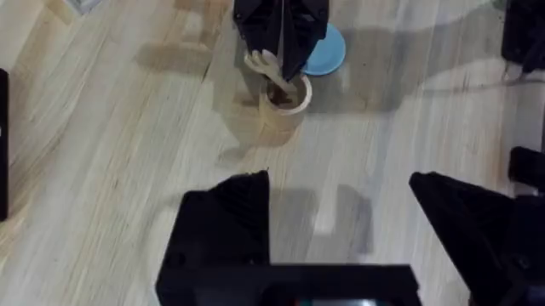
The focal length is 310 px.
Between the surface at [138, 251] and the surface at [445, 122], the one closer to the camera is the surface at [138, 251].
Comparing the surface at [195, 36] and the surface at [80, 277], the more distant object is the surface at [195, 36].
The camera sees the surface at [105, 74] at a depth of 390 millimetres.
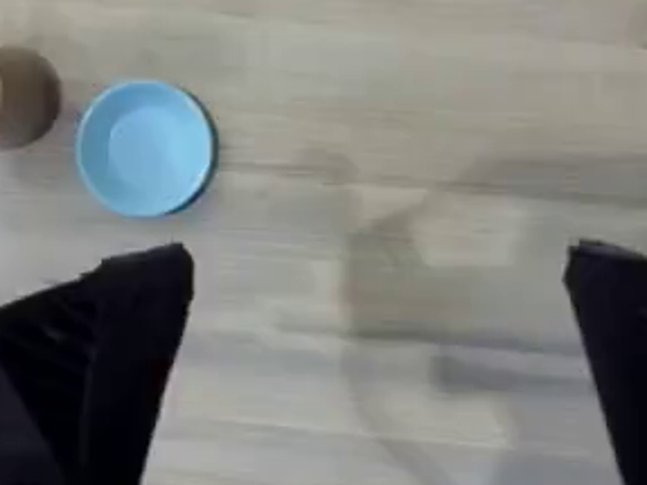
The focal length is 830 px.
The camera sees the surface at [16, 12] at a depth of 492 millimetres.
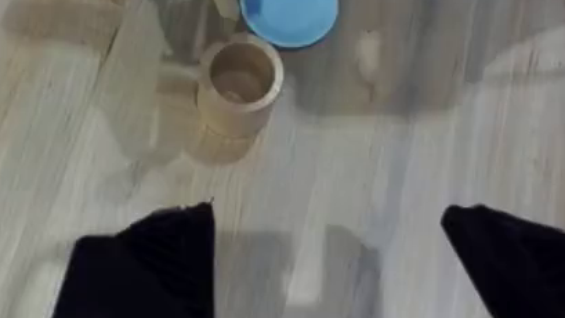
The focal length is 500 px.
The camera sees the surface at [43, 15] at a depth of 383 millimetres.
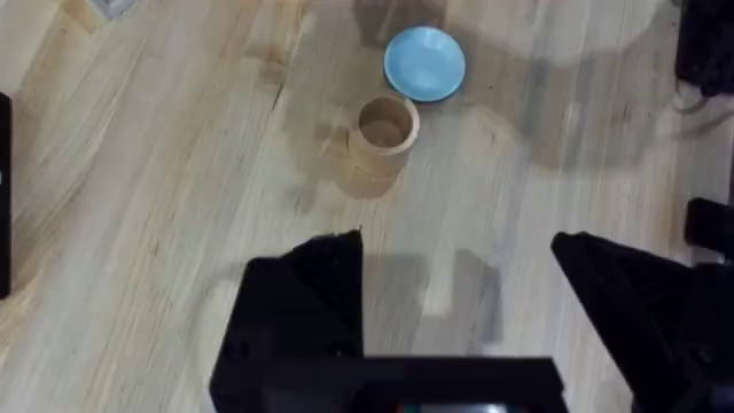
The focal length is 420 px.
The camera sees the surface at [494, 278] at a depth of 375 millimetres.
